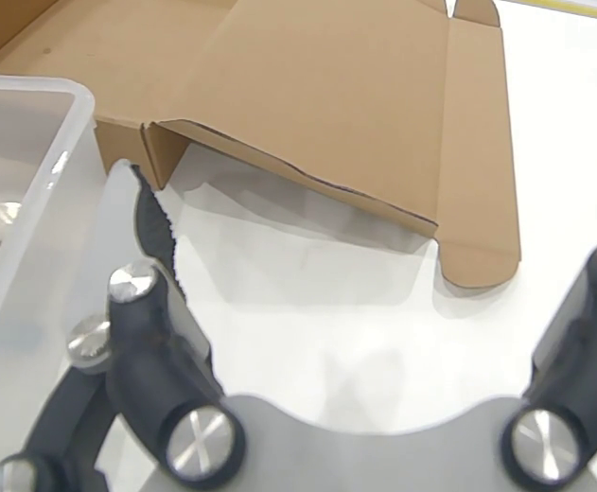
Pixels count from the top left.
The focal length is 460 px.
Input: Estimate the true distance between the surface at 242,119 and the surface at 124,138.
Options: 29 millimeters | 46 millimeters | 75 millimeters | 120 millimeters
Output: 75 millimeters
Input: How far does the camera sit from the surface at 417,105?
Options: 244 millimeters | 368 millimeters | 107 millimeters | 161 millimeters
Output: 368 millimeters
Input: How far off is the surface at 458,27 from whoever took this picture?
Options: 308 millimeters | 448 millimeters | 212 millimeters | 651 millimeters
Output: 448 millimeters
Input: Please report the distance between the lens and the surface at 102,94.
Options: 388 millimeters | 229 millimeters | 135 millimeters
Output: 388 millimeters
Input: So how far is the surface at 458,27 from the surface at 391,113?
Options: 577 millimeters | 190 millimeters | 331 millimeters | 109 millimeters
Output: 190 millimeters
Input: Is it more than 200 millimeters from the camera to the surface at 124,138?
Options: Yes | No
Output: Yes
